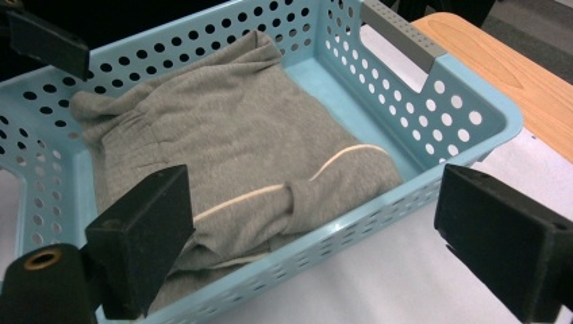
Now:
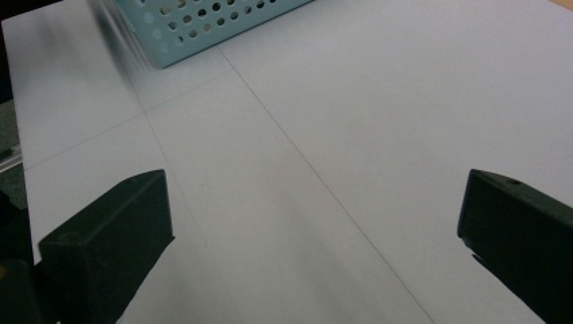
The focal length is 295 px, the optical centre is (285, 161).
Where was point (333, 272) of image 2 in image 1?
out of view
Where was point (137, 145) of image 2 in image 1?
out of view
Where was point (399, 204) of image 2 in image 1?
out of view
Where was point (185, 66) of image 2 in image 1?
out of view
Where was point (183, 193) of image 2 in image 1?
out of view
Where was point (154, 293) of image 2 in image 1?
out of view
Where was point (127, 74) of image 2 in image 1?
out of view
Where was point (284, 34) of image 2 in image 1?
out of view
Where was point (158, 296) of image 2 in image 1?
out of view
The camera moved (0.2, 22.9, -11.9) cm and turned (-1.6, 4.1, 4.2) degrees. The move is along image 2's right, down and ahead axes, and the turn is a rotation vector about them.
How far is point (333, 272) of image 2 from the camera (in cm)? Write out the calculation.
Same point in image 1: out of view, so can't triangulate
Depth ≈ 18.3 cm
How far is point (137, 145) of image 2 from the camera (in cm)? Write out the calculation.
Same point in image 1: out of view, so can't triangulate
Depth ≈ 24.7 cm
